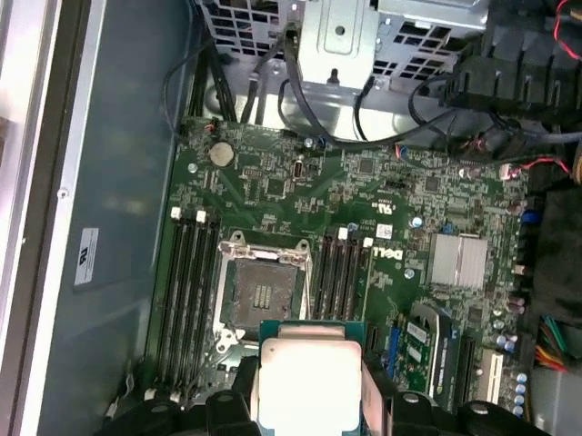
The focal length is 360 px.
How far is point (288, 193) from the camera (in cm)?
30.9
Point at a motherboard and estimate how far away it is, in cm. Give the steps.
Position in the image: (285, 229)
Opposite edges: (159, 253), (512, 290)
Size in pixels = sqrt((512 - 159)^2 + (290 - 253)^2) = 355 px
Real size ≈ 30.5 cm
Depth = focal length * real size / size in pixels = 360 * 30.5 / 355 = 30.9 cm
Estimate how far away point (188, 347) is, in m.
0.30
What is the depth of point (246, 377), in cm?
12.9
